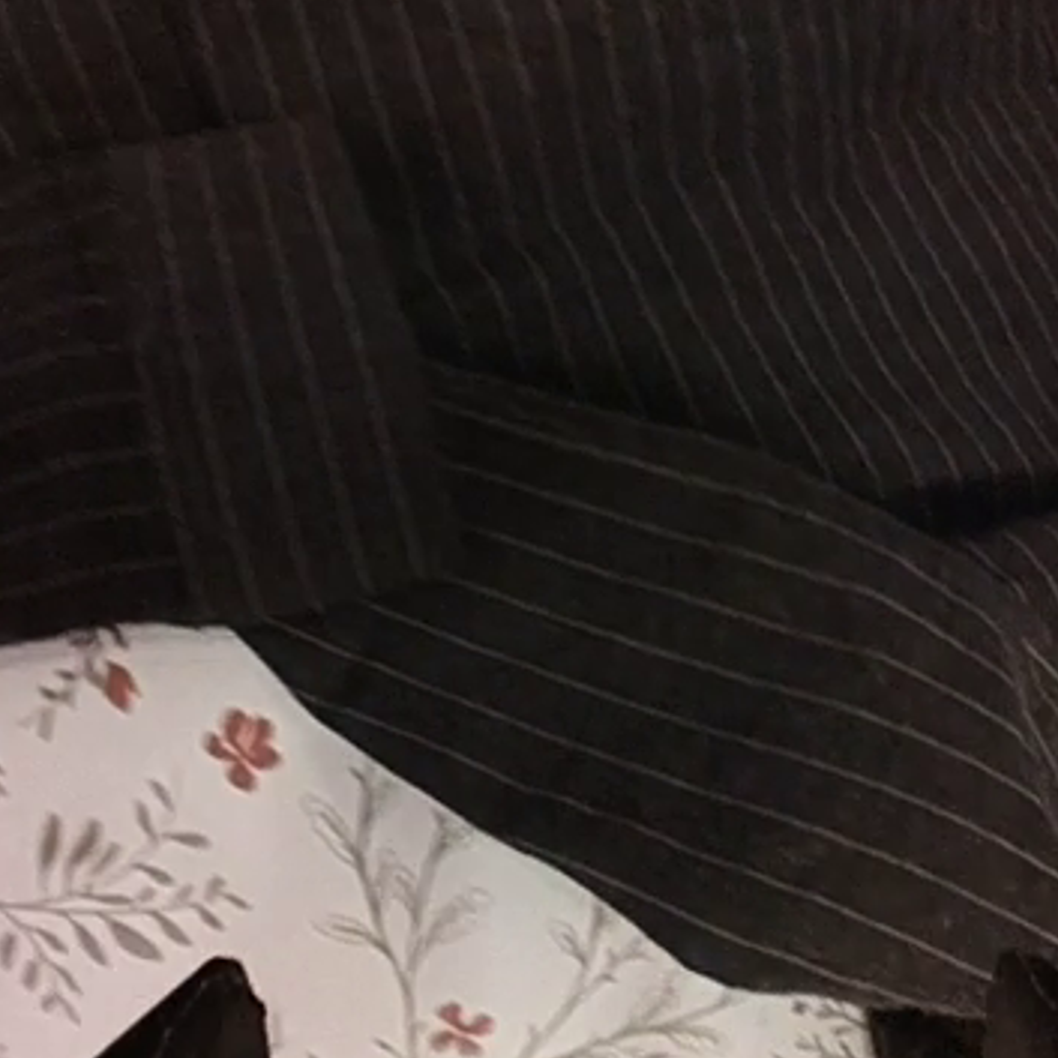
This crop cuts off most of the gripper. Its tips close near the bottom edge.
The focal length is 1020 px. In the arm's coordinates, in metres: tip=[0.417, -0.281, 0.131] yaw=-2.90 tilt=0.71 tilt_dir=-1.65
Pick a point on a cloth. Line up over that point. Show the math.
Cloth: pixel (648, 277)
Where the gripper would land: (475, 863)
Offset right in the picture ≈ 0.038 m
Offset up in the picture ≈ 0.139 m
Picture right, in the arm's axes = (cos(yaw), sin(yaw)) = (cos(-2.90), sin(-2.90)) = (-0.971, -0.239)
Picture up, in the arm's axes = (-sin(yaw), cos(yaw)) = (0.239, -0.971)
Move = offset right · picture right + offset up · picture up = 0.038 · (-0.971, -0.239) + 0.139 · (0.239, -0.971) = (-0.004, -0.144) m
New position = tip + move = (0.417, -0.281) + (-0.004, -0.144) = (0.413, -0.425) m
Distance to move = √((-0.004)² + (-0.144)²) = 0.144 m
Already lined up (within 0.02 m)? 0.144 ≥ 0.02, so no
